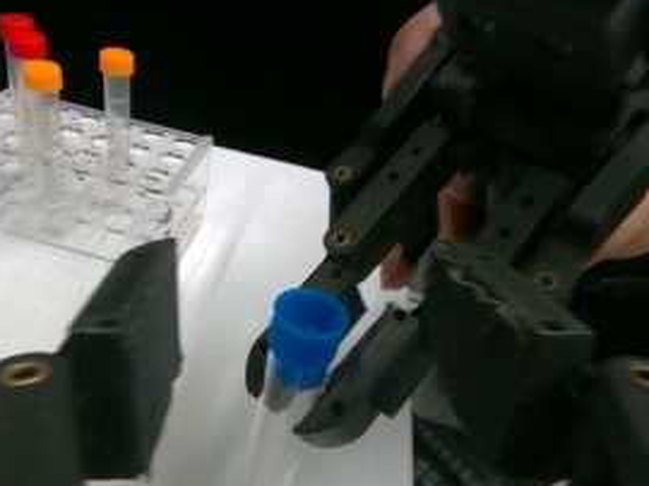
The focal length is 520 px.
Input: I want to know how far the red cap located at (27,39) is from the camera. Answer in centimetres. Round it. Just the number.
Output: 31
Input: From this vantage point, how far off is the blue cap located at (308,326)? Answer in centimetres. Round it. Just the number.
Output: 12
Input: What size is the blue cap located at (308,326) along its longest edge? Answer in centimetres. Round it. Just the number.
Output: 2
